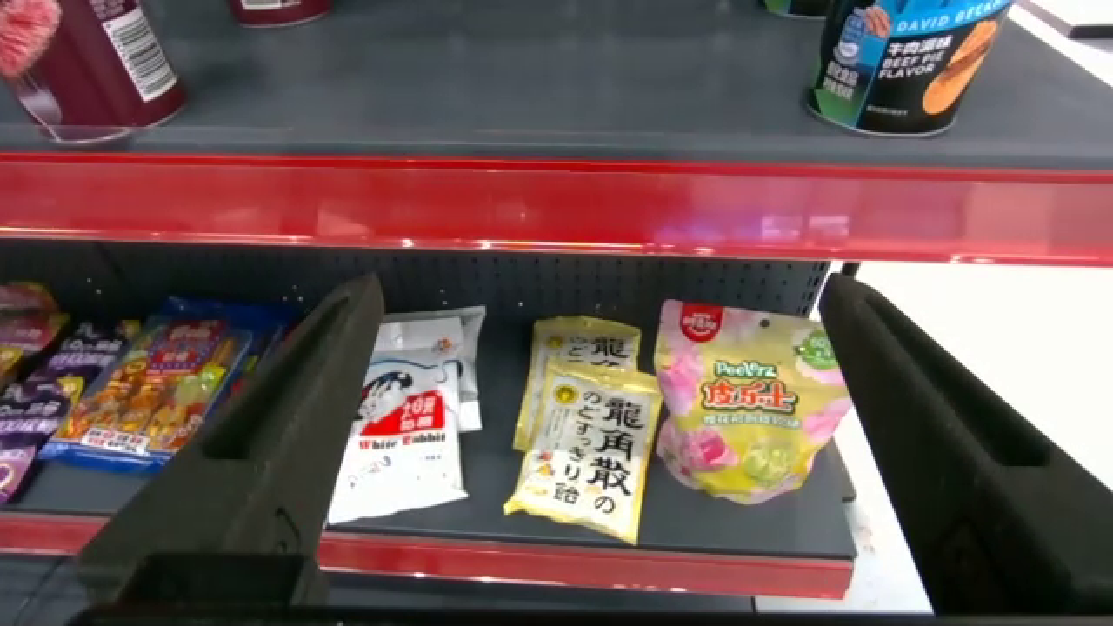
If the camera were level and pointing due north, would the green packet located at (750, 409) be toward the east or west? east
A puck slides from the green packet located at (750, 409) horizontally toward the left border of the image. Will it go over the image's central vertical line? yes
